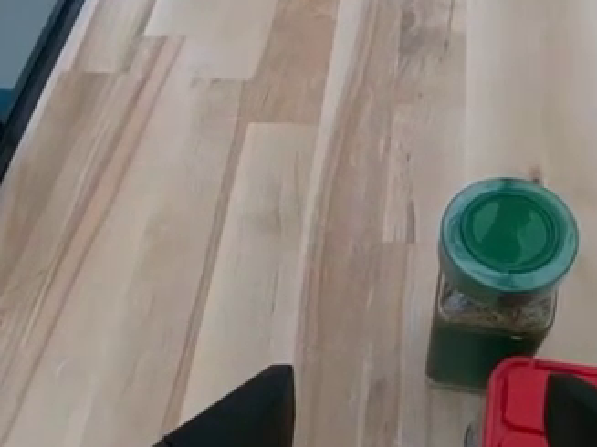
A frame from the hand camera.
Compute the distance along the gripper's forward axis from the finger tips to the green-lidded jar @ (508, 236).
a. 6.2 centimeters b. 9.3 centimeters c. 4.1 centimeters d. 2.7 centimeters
b
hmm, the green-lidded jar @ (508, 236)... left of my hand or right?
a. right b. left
a
